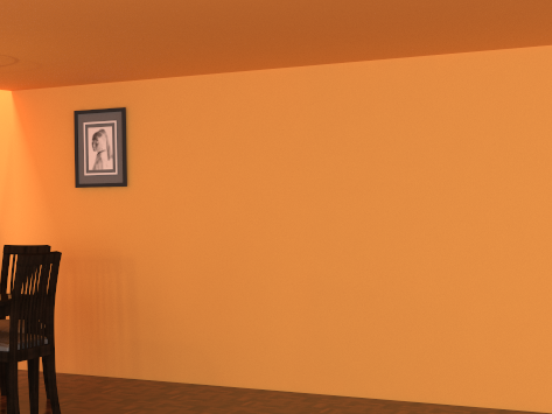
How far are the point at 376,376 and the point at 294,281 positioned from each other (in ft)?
2.11

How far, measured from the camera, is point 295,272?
18.0 ft

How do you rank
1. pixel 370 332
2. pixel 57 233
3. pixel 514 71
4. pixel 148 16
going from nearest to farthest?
pixel 148 16
pixel 514 71
pixel 370 332
pixel 57 233

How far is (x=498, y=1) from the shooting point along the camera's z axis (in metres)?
3.75

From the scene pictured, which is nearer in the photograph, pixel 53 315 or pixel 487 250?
pixel 53 315

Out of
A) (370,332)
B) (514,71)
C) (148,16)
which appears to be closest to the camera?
(148,16)

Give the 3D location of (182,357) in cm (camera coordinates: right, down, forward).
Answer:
(-52, 84, 578)

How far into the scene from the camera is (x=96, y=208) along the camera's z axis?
6013mm

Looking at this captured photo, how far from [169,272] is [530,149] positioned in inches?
82.1

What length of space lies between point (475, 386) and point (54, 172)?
8.99 feet

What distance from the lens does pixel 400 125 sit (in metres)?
5.22

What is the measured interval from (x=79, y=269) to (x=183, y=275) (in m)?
0.71

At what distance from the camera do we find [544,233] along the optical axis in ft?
16.2

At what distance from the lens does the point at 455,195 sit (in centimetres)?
511

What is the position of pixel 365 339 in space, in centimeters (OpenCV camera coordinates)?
(45, 68, 532)

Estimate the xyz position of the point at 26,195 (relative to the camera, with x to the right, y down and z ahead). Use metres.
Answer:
(-1.53, -0.07, 6.24)

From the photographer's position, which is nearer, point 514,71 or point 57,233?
point 514,71

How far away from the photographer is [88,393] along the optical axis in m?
5.48

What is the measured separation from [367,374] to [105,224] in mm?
1766

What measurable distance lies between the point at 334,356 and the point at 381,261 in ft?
1.83

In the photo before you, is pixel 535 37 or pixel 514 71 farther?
pixel 514 71

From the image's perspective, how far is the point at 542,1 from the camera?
3.77 m

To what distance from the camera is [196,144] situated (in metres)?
5.72
